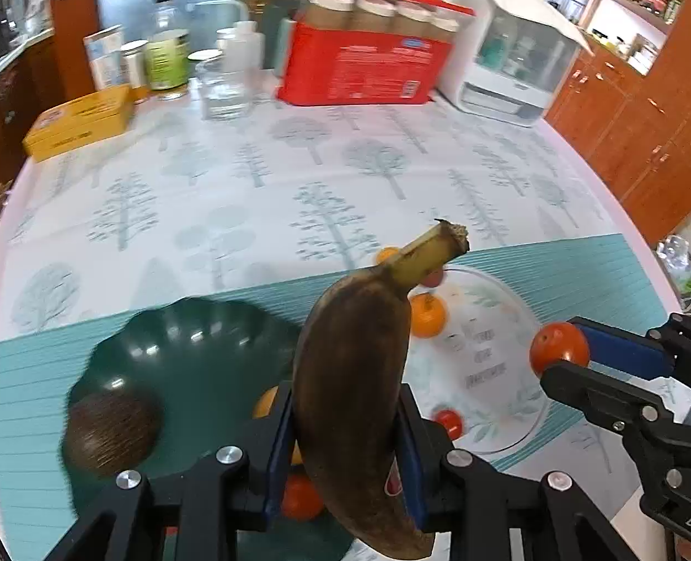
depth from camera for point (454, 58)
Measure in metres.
~0.525 metres
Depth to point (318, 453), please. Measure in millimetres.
~92 millimetres
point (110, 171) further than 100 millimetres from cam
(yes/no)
yes
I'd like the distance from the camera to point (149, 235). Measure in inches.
~12.3 inches
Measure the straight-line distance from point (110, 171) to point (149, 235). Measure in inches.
~5.9 inches
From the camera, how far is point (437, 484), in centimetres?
~6.9 centimetres
